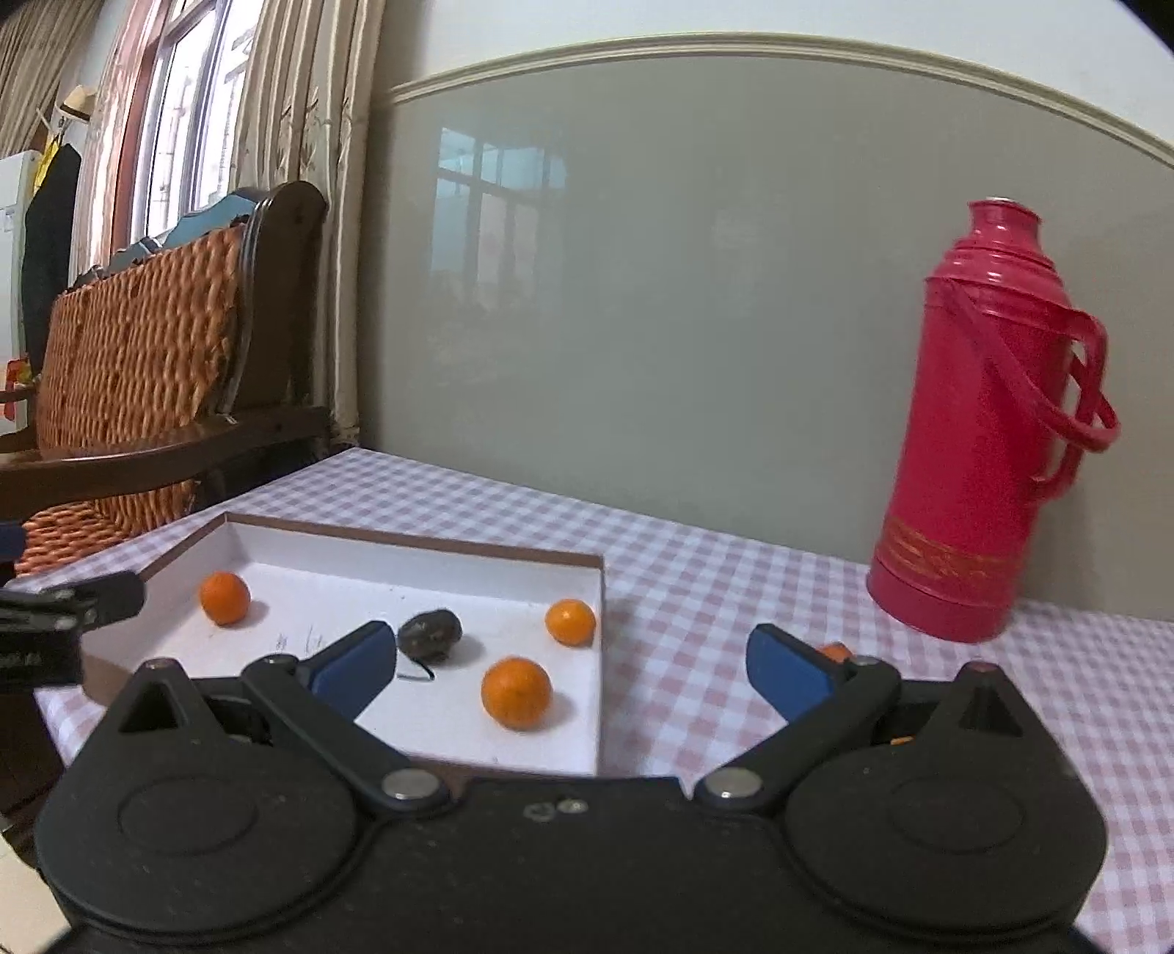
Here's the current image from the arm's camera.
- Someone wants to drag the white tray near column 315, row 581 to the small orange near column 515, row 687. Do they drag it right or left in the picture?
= right
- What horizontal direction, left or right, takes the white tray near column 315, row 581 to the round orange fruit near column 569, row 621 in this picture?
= right
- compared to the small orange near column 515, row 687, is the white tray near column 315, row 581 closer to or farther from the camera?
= farther
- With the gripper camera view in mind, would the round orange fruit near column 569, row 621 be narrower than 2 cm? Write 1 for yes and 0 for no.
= 0
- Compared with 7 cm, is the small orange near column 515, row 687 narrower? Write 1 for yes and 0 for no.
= 1
